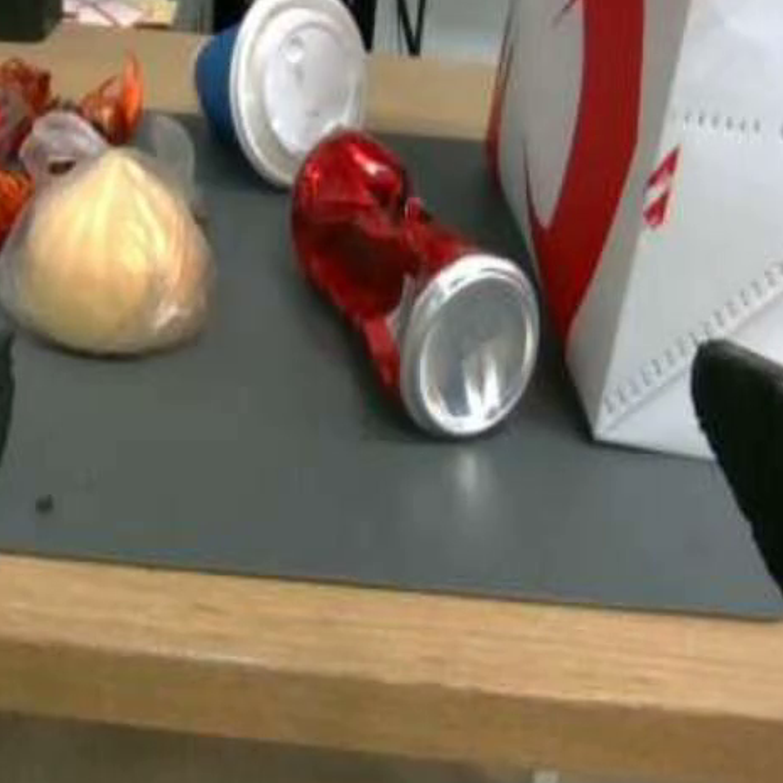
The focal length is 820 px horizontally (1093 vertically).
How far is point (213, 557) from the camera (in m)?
0.25
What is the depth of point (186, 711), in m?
0.23
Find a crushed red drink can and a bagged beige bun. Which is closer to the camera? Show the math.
Crushed red drink can: at (444, 313), depth ~ 28.5 cm
Bagged beige bun: at (107, 257), depth ~ 32.5 cm
Compare the depths: 28.5 < 32.5
Closer to the camera: crushed red drink can
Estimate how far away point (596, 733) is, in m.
0.22
